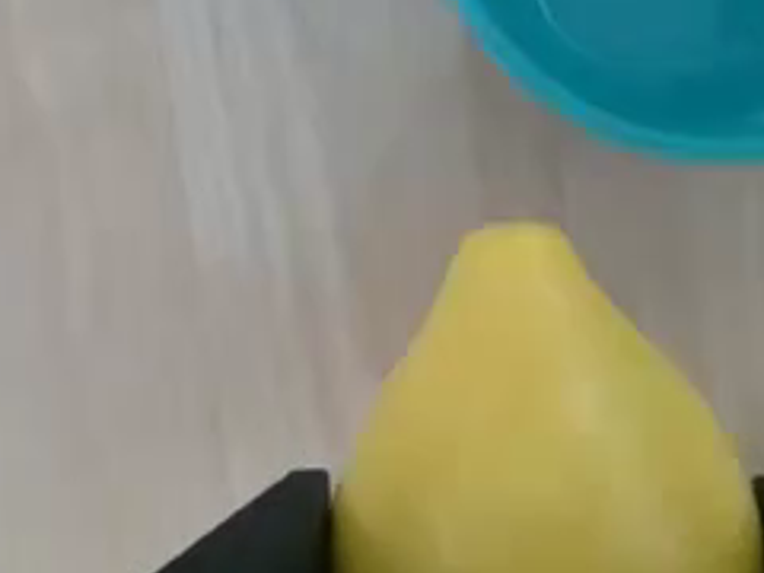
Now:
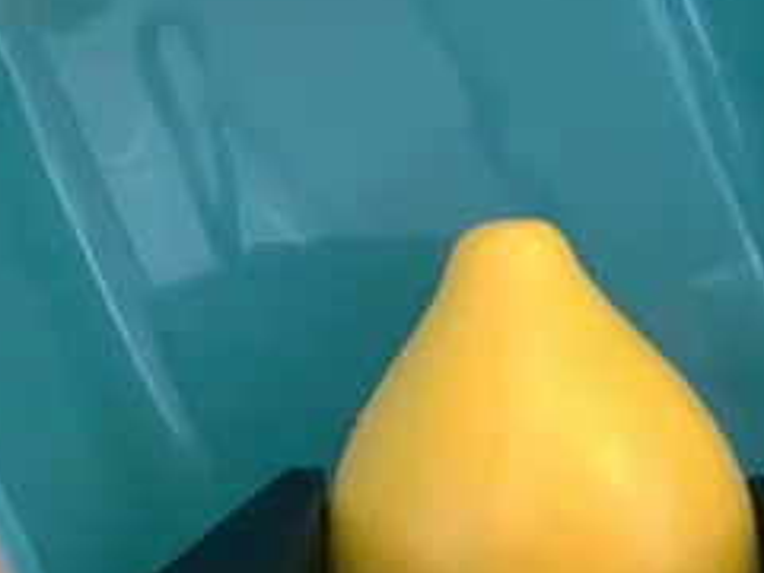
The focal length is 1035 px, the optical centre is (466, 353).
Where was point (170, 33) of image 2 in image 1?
out of view
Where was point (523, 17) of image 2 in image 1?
out of view
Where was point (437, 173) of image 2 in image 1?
out of view
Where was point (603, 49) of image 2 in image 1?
out of view
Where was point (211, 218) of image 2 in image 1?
out of view
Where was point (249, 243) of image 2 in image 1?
out of view
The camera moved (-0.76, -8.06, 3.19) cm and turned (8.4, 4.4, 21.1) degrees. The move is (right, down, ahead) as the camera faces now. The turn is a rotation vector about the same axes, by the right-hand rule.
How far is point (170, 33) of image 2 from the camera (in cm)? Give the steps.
In image 1: out of view, so can't triangulate
Depth by eye ≈ 12.3 cm
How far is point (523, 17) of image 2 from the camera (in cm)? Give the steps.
In image 1: out of view, so can't triangulate
Depth by eye ≈ 12.9 cm
